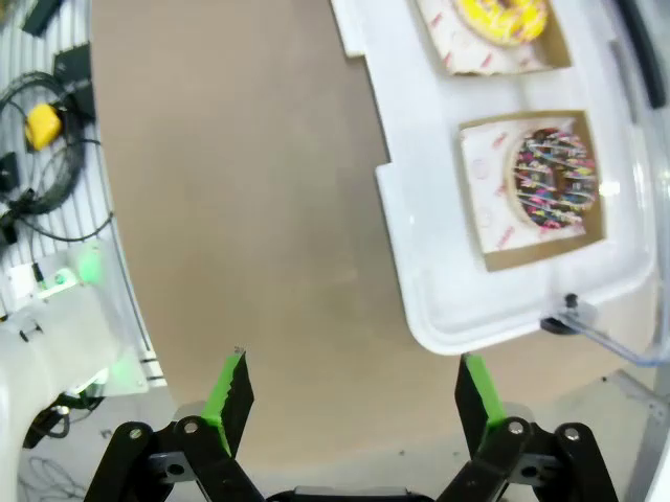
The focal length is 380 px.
> Work out how much farther pixel 290,424 lies from the camera than pixel 405,85 does.
0.06m
> Distance from camera to pixel 555,222: does it exceed 0.2m? (yes/no)
yes
> Less than 0.6m between the lens and pixel 250,283? (yes/no)
yes
